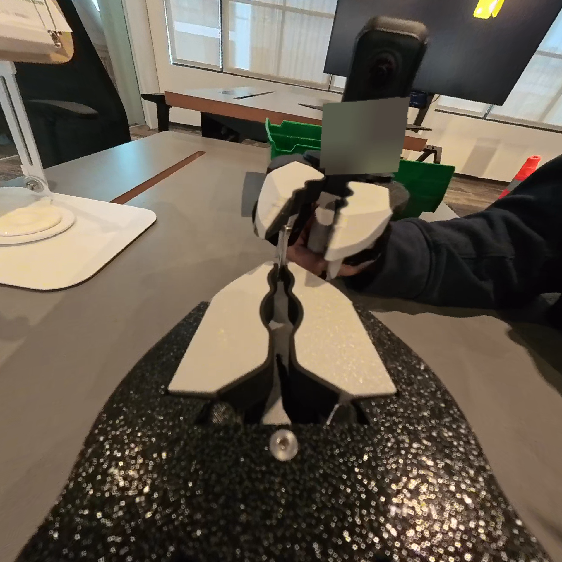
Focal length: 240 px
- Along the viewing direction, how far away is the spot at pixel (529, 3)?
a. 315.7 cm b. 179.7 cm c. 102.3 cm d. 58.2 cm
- b. 179.7 cm
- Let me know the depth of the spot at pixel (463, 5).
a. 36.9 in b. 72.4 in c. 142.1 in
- b. 72.4 in
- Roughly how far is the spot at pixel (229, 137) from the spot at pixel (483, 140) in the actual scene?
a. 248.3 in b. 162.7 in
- b. 162.7 in
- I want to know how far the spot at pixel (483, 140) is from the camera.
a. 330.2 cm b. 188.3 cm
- a. 330.2 cm
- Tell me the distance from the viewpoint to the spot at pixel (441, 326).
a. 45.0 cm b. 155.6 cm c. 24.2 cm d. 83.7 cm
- c. 24.2 cm
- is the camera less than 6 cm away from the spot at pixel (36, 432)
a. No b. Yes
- a. No
